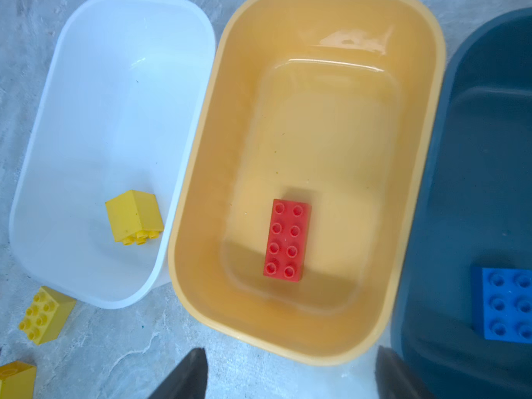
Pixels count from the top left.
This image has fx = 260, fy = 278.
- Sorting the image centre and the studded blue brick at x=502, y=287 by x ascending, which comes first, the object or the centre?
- The centre.
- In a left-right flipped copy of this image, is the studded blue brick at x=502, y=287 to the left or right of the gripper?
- Left.
